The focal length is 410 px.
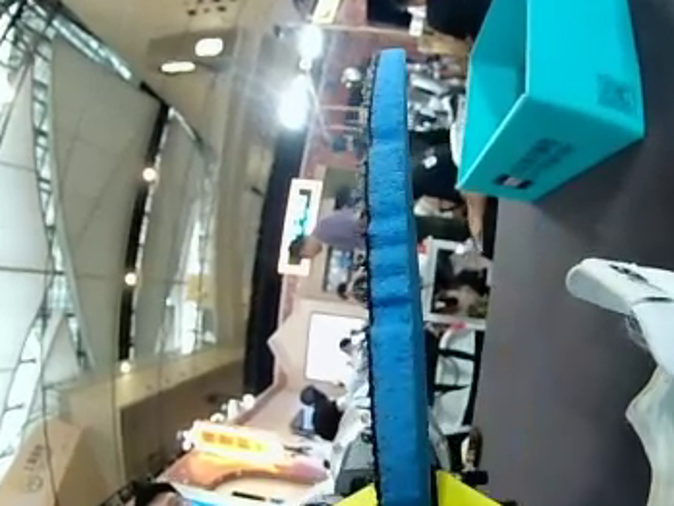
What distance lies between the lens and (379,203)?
0.084 meters

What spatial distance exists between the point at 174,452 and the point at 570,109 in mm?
6851

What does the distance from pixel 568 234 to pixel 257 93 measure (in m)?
6.176

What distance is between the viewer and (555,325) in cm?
50.8

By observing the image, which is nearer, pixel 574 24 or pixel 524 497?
pixel 574 24

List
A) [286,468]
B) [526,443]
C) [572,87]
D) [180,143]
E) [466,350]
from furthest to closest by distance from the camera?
[180,143] > [286,468] > [466,350] > [526,443] > [572,87]

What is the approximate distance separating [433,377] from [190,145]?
20.116 ft

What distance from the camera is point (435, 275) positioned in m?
2.661

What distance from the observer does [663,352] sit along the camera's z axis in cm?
9.9

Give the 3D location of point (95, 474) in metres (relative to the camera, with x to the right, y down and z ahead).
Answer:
(-3.451, 2.681, 4.202)

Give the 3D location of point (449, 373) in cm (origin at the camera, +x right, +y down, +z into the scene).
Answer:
(39.0, 42.3, 134.7)

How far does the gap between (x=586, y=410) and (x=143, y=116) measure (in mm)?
6640

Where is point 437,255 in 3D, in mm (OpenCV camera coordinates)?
(660, 13, 2636)

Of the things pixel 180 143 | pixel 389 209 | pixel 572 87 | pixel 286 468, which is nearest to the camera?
pixel 389 209

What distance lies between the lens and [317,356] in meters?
6.018

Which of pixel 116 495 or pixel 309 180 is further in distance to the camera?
pixel 309 180

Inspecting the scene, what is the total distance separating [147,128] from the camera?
5703 millimetres

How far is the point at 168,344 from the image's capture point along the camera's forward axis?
6.194 m

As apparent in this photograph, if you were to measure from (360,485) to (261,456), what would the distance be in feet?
16.182

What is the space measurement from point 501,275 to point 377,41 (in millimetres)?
5365

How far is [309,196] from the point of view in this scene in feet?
21.358

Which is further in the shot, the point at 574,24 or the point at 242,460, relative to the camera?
the point at 242,460

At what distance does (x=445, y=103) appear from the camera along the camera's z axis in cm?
433.7
